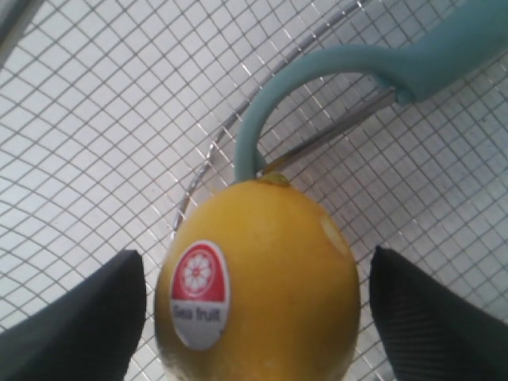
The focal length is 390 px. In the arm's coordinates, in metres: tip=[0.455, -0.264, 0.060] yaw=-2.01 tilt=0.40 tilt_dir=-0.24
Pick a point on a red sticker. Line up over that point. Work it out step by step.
Red sticker: pixel (199, 290)
Going straight down, the gripper lands at: (257, 277)
Offset right in the picture ≈ -0.012 m
Offset up in the picture ≈ 0.004 m
Picture right, in the arm's axes = (cos(yaw), sin(yaw)) = (cos(-2.01), sin(-2.01)) = (-0.425, -0.905)
Picture up, in the arm's axes = (-sin(yaw), cos(yaw)) = (0.905, -0.425)
Move = offset right * picture right + offset up * picture up = -0.012 * (-0.425, -0.905) + 0.004 * (0.905, -0.425) = (0.009, 0.009) m
New position = tip + move = (0.455, -0.264) + (0.009, 0.009) = (0.464, -0.255) m
Length of the move = sqrt(0.009^2 + 0.009^2) = 0.013 m
Lined up to begin with (within 0.02 m)? 0.013 < 0.02, so yes
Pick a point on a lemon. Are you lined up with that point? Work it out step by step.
Lemon: pixel (258, 278)
Going straight down, the gripper lands at: (257, 277)
Offset right in the picture ≈ 0.002 m
Offset up in the picture ≈ 0.008 m
Picture right, in the arm's axes = (cos(yaw), sin(yaw)) = (cos(-2.01), sin(-2.01)) = (-0.425, -0.905)
Picture up, in the arm's axes = (-sin(yaw), cos(yaw)) = (0.905, -0.425)
Move = offset right * picture right + offset up * picture up = 0.002 * (-0.425, -0.905) + 0.008 * (0.905, -0.425) = (0.006, -0.005) m
New position = tip + move = (0.455, -0.264) + (0.006, -0.005) = (0.461, -0.269) m
Length of the move = sqrt(0.006^2 + (-0.005)^2) = 0.008 m
Lined up (within 0.02 m)? 0.008 < 0.02, so yes
